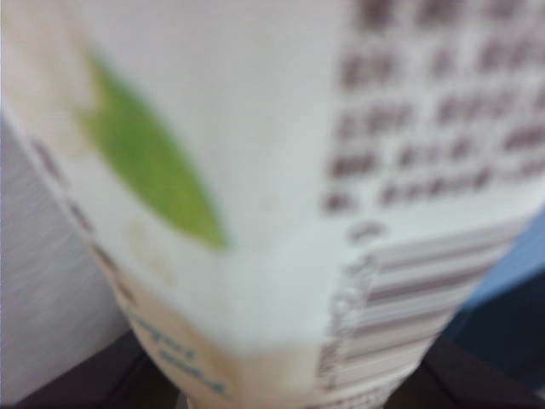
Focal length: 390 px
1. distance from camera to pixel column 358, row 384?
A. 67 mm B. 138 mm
A.
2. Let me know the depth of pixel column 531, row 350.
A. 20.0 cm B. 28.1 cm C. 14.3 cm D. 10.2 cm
A.
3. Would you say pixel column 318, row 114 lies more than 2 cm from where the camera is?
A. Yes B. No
A.
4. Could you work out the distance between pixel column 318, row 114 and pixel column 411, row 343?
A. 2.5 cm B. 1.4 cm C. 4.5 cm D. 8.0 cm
C.
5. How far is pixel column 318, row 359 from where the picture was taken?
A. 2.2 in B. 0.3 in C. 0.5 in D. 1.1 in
A.
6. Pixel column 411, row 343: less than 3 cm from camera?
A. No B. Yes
A.
